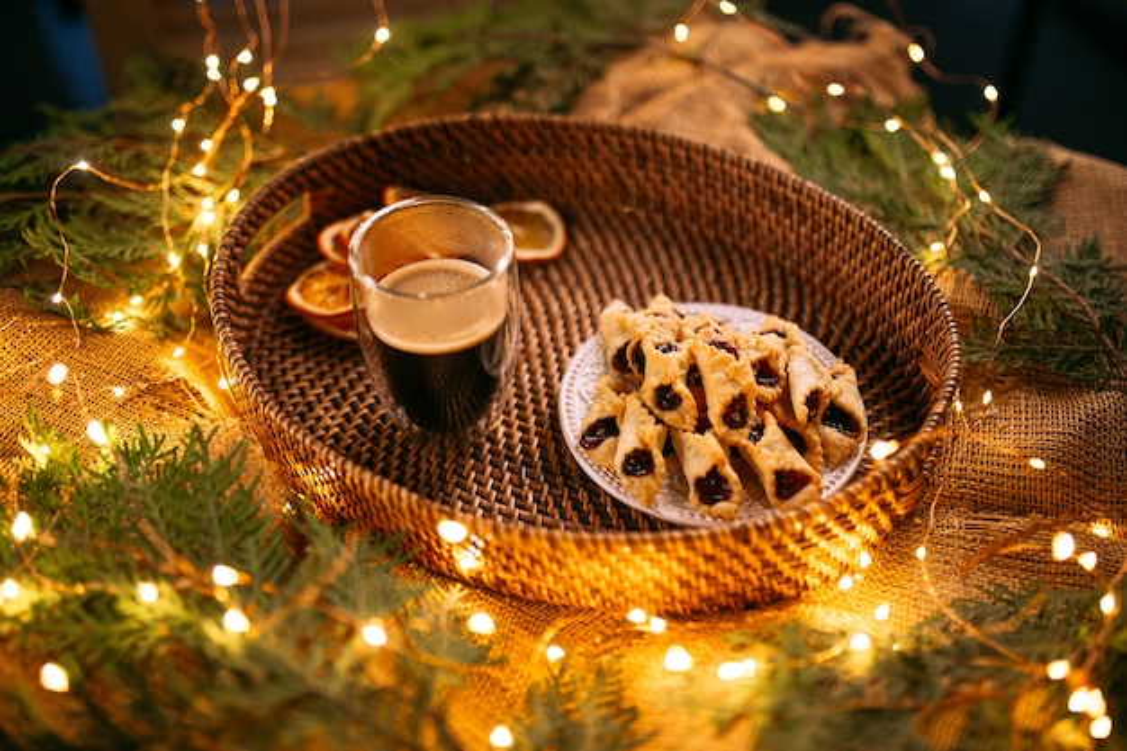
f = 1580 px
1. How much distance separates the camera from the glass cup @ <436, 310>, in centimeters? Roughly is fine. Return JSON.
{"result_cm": 74}
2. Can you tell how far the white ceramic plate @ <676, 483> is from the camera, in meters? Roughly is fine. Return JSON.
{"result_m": 0.76}
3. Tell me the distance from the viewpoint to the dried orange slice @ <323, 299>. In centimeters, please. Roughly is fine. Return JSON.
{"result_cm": 86}
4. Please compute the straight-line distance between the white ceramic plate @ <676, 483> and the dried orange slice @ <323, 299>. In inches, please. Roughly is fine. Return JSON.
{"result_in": 9}
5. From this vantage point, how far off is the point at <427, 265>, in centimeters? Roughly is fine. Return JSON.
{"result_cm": 80}
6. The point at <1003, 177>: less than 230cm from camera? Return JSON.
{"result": true}
